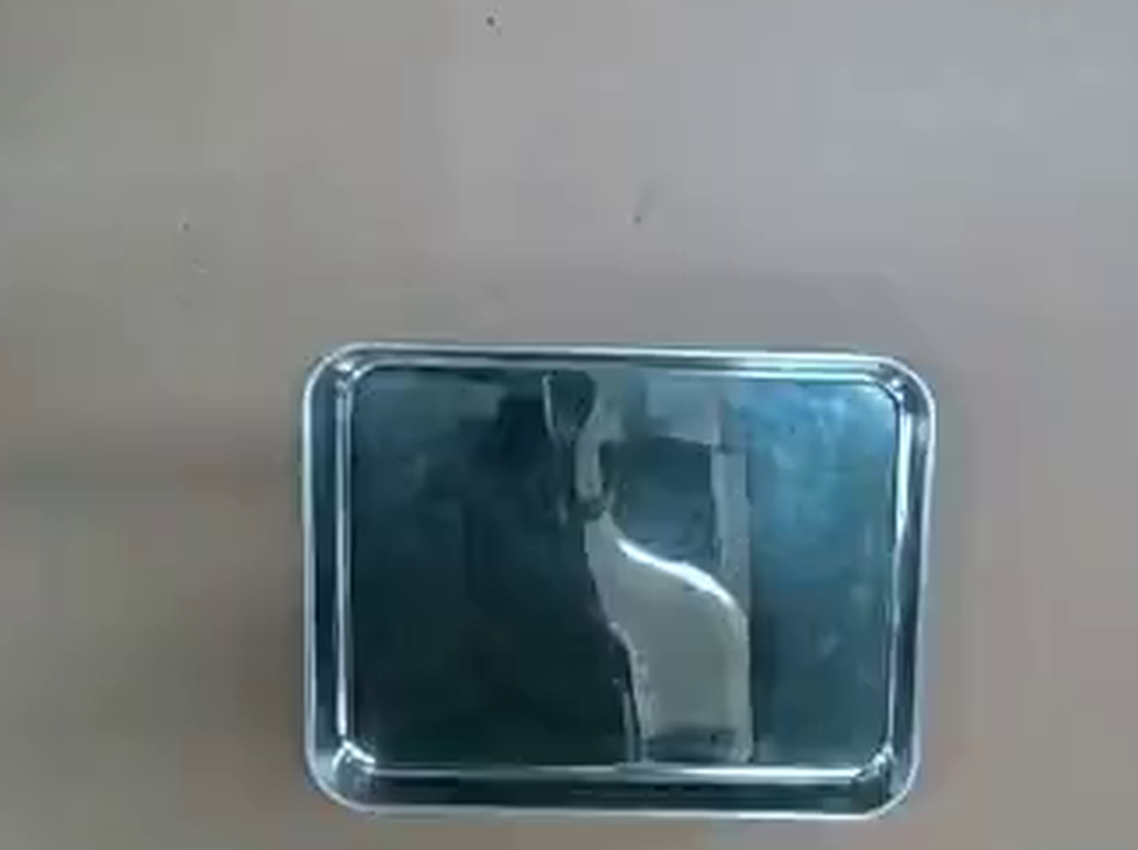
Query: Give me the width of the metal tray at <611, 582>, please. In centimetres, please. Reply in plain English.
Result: The true width of the metal tray at <611, 582> is 26.3 cm.
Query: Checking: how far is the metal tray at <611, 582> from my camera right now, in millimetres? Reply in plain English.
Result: The camera sees the metal tray at <611, 582> at a depth of 589 mm.
